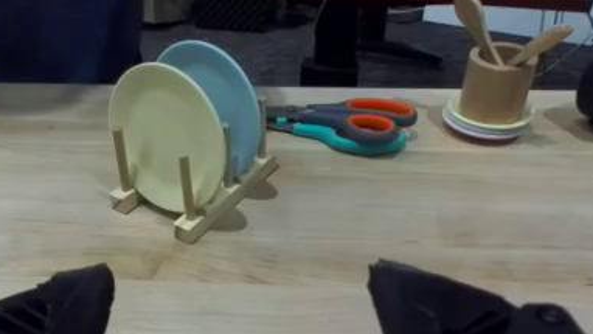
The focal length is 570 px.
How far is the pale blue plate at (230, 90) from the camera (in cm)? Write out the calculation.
Physical span ~ 9.8 cm
Edge pixels: (183, 41), (257, 146)
Span in pixels = sqrt((257 - 183)**2 + (146 - 41)**2) = 128 px
Depth = focal length * physical span / span in pixels = 570 * 9.8 / 128 = 43.6 cm
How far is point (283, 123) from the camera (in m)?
0.56
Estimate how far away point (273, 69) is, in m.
2.48
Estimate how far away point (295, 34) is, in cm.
277.6
